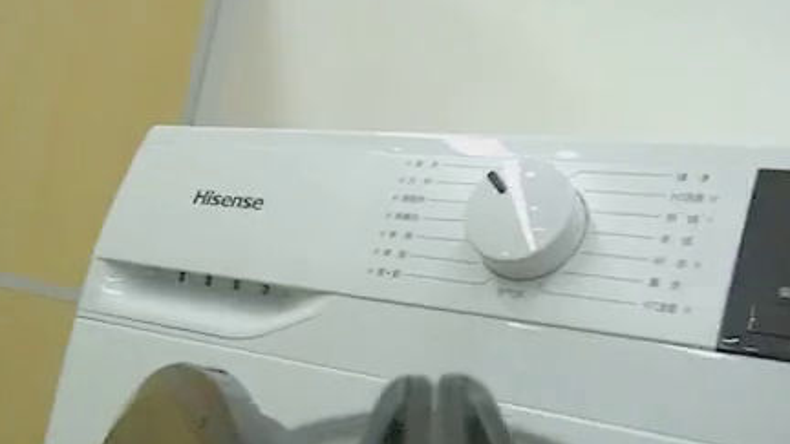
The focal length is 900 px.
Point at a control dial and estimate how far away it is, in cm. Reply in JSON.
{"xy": [527, 218], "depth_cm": 44.3}
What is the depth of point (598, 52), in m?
1.054
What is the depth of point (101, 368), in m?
0.567
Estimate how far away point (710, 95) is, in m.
0.970
